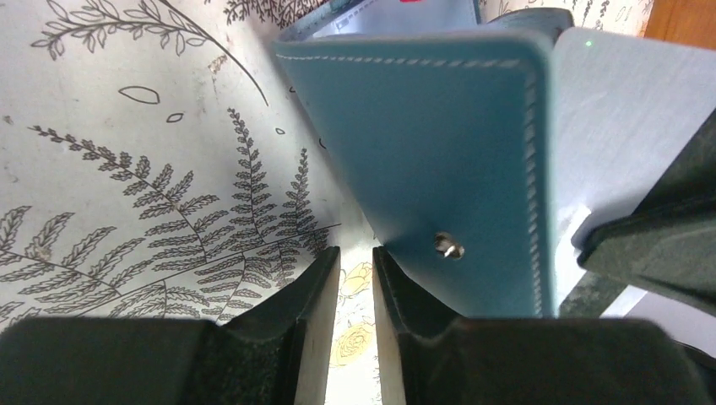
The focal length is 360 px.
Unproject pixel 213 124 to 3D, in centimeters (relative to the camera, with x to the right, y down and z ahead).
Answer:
(-4.1, -2.3, 10.2)

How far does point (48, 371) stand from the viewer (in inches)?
1.19

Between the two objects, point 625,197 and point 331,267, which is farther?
point 331,267

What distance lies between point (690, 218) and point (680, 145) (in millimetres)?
18

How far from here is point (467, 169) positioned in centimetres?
7.2

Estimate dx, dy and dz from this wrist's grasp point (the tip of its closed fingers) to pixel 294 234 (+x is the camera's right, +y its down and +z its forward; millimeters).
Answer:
(-22, -8, -14)

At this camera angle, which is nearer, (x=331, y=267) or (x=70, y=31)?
(x=70, y=31)

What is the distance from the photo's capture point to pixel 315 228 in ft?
0.46

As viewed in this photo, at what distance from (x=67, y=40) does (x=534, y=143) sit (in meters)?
0.10

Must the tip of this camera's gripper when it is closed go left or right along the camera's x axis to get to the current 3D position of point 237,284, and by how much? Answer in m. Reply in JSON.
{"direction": "left", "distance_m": 0.041}

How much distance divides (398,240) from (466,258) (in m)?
0.03

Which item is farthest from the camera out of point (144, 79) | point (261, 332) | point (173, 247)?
point (173, 247)

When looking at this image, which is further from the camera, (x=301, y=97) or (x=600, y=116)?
(x=301, y=97)

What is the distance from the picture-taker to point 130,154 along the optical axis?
9.2cm

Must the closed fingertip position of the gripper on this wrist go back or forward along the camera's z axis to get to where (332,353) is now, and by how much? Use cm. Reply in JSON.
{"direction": "forward", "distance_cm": 2.8}

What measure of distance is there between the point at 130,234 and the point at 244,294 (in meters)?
0.04

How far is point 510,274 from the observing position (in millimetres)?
81

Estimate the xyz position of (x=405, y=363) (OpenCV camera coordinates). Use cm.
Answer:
(0.8, 2.8, 6.5)

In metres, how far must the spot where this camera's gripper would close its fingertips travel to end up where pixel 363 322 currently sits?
0.05

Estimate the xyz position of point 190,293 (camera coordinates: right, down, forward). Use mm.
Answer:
(-55, 28, 117)

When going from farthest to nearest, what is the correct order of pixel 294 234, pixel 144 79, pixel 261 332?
pixel 294 234 → pixel 144 79 → pixel 261 332

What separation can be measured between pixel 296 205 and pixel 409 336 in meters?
0.08

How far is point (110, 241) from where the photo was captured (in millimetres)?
97

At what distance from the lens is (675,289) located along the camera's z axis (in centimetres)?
9.4

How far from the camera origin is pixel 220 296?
0.12 m

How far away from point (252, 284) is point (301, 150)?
0.170 feet

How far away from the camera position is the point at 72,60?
0.08 meters
